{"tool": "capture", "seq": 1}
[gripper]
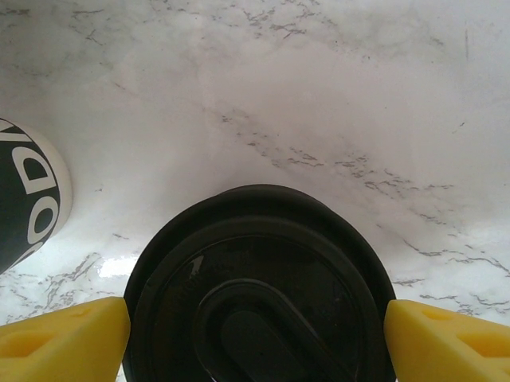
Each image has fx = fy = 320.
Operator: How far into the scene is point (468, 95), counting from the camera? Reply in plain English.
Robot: The picture puts point (468, 95) at a depth of 4.9 in.
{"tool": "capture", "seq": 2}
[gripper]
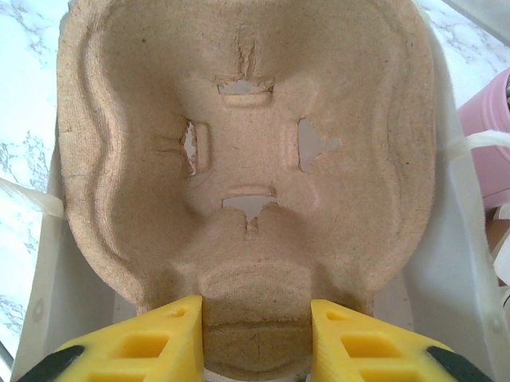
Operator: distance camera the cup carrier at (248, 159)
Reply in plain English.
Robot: In camera coordinates, the cup carrier at (248, 159) has a depth of 4.8 in.
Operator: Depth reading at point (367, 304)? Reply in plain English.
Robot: Point (367, 304) appears at a camera distance of 3.7 in.
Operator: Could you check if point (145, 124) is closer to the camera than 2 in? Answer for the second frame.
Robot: No.
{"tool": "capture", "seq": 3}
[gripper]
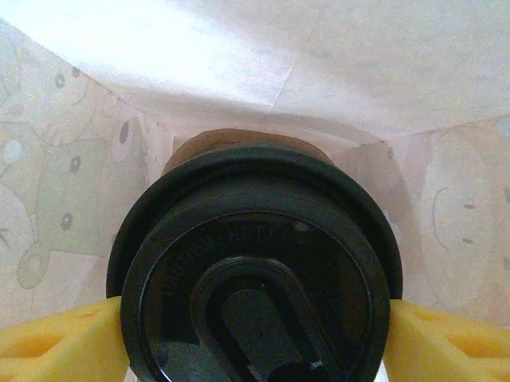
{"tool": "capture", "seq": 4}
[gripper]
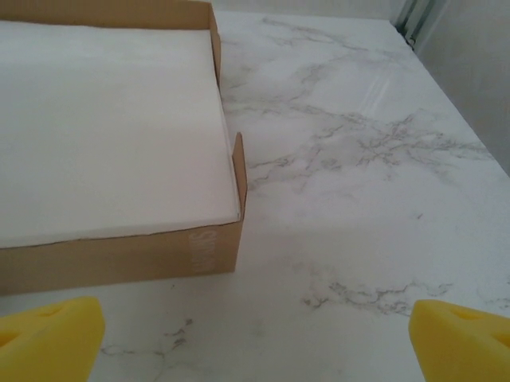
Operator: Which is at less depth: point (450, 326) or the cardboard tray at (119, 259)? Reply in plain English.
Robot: The nearer to the camera, of point (450, 326) and the cardboard tray at (119, 259), is point (450, 326).
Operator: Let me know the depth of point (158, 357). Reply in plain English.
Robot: The camera sees point (158, 357) at a depth of 6.1 in.
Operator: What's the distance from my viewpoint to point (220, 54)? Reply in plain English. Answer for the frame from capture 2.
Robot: The z-distance from the camera to point (220, 54) is 4.1 in.
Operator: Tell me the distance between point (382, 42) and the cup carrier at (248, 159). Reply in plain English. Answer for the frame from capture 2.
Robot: The distance separating point (382, 42) and the cup carrier at (248, 159) is roughly 2.3 in.
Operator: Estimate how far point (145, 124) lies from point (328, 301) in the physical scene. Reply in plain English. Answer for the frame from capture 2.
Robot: The distance from point (328, 301) to point (145, 124) is 3.1 in.
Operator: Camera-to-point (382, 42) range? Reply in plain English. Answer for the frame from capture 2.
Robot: The camera is separated from point (382, 42) by 3.6 in.
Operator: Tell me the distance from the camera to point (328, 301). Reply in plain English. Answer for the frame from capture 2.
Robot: Point (328, 301) sits 3.6 in from the camera.
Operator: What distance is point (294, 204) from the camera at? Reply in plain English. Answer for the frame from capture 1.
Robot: The estimated depth of point (294, 204) from the camera is 3.9 in.
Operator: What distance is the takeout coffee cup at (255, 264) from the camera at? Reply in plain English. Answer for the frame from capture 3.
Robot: From where the picture was taken, the takeout coffee cup at (255, 264) is about 2.9 in away.
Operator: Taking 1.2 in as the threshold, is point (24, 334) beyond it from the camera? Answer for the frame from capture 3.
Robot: Yes.
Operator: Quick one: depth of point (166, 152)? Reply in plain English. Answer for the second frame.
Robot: The camera is separated from point (166, 152) by 4.3 in.
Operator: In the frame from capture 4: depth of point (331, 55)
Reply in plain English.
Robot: In camera coordinates, point (331, 55) has a depth of 13.3 in.
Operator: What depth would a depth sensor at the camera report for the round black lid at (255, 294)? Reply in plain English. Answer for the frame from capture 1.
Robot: The distance between the lens and the round black lid at (255, 294) is 3.4 in.
